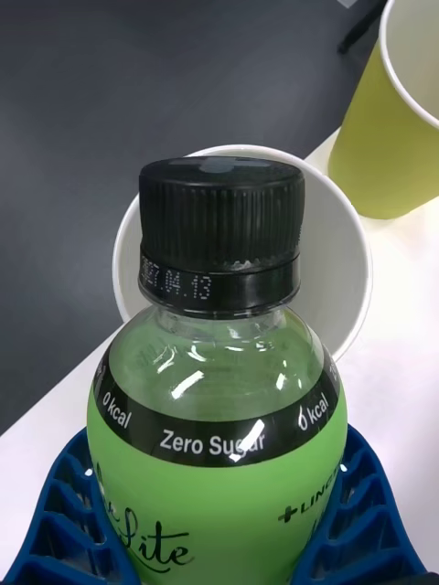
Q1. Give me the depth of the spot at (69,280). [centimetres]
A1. about 121.2 centimetres

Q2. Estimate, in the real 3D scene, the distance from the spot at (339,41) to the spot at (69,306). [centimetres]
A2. about 147.4 centimetres

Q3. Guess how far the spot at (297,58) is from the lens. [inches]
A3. about 55.8 inches

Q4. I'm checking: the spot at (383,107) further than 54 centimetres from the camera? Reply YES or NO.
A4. NO

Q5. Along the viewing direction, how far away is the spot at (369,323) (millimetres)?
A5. about 514 millimetres

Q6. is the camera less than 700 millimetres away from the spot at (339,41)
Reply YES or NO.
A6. NO

